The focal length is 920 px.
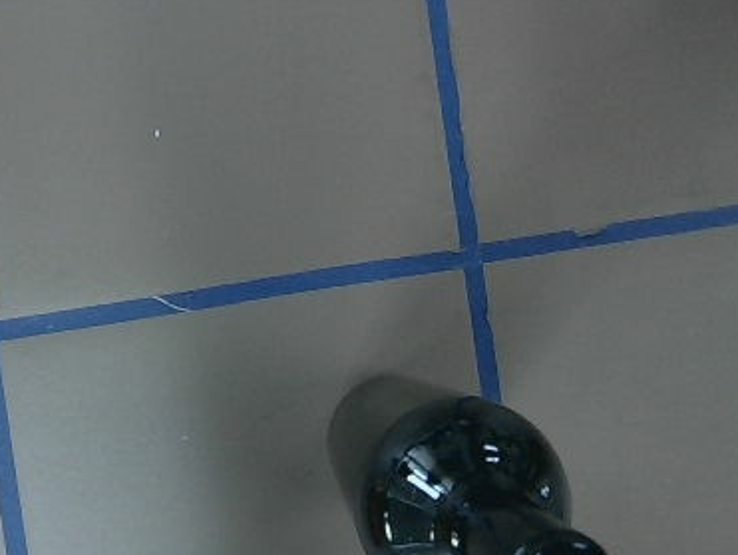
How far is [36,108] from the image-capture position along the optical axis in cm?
44.4

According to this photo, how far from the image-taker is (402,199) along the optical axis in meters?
0.47

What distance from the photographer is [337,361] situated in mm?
460

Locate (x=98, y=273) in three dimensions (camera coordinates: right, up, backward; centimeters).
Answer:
(-13.3, 0.2, -44.5)

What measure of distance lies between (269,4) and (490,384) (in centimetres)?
22.0

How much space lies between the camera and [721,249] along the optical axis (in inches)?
19.26

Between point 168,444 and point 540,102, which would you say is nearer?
point 168,444

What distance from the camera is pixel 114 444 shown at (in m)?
0.44

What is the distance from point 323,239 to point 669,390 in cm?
19.4

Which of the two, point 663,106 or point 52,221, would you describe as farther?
point 663,106

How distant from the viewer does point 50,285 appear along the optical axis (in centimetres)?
44.2

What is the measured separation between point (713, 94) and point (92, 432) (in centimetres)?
35.9

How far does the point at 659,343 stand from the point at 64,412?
30.2 centimetres

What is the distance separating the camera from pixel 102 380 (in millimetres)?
444

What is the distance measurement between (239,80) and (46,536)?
9.58 inches

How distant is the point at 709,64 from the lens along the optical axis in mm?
491

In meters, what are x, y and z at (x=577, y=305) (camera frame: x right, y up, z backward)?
(0.106, -0.014, -0.478)

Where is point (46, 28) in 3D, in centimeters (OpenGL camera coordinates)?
(-15.7, 12.2, -44.6)

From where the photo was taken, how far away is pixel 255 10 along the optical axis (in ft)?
1.51

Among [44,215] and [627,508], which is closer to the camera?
[44,215]

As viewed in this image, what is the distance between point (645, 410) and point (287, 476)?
186 mm
